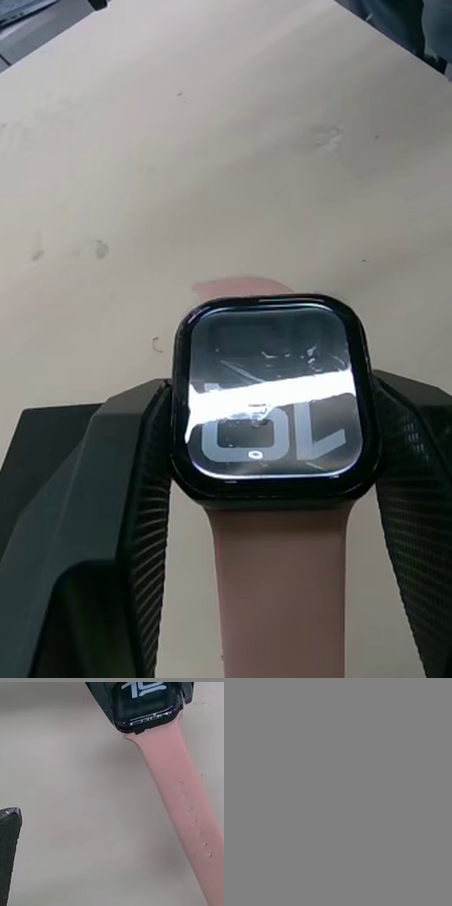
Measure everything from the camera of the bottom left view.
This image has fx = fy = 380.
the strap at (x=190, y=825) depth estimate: 0.178 metres
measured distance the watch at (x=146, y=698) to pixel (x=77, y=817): 0.102 metres
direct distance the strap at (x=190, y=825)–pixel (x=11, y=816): 0.103 metres
